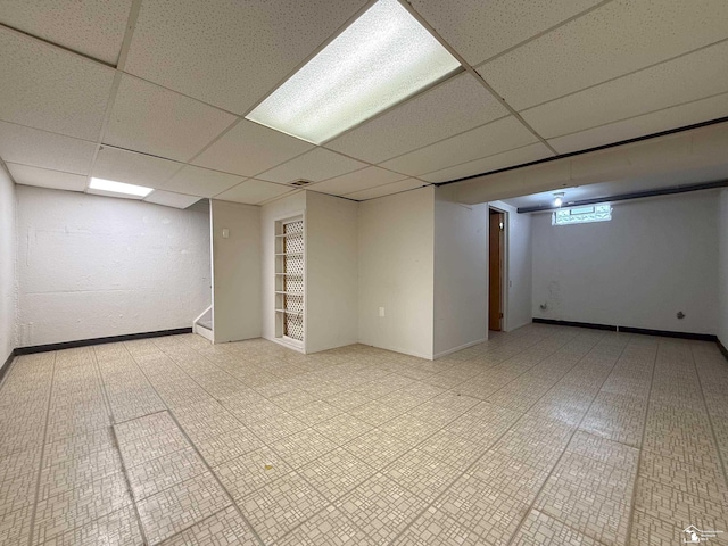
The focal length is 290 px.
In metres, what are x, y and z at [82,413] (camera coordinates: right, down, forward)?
(-2.39, 1.19, 2.46)

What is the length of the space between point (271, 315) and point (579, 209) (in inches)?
257

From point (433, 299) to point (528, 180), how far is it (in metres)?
1.82

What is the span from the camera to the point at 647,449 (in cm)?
196

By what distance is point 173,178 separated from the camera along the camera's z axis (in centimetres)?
355

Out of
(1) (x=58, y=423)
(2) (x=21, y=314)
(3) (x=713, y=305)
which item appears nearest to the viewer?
(1) (x=58, y=423)

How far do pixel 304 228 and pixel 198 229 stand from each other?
2757 mm

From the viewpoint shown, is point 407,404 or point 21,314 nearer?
point 407,404

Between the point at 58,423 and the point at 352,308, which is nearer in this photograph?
the point at 58,423

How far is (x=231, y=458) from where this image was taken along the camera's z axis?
1.87m

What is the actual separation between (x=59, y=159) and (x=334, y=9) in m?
3.46

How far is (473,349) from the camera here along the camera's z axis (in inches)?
174

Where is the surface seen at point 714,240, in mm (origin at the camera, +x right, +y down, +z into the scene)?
(5803, -536, 4789)

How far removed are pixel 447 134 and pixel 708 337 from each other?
606cm

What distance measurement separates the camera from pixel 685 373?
133 inches

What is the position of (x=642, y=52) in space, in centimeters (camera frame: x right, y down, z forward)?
(140, -110, 145)

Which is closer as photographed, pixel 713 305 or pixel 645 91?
pixel 645 91

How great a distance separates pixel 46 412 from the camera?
2459 millimetres

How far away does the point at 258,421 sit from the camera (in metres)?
2.34

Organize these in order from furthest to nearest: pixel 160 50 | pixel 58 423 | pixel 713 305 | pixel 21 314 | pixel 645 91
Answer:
pixel 713 305 → pixel 21 314 → pixel 58 423 → pixel 645 91 → pixel 160 50

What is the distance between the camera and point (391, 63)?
1.67 m

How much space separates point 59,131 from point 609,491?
4.51 meters

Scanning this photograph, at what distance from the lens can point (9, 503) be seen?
4.93ft
